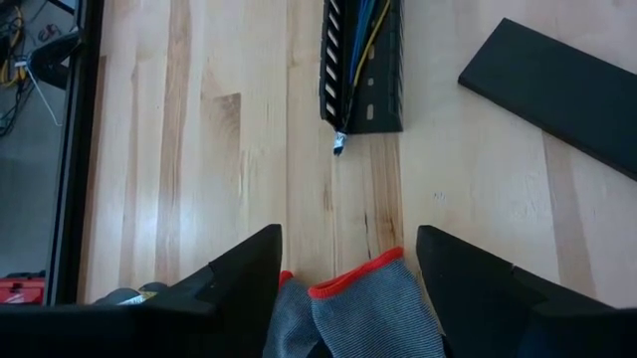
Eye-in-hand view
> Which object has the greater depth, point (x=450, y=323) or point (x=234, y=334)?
point (x=450, y=323)
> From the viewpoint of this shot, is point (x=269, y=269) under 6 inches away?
yep
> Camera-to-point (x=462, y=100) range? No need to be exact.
9 inches
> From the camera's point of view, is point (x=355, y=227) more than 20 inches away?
nope
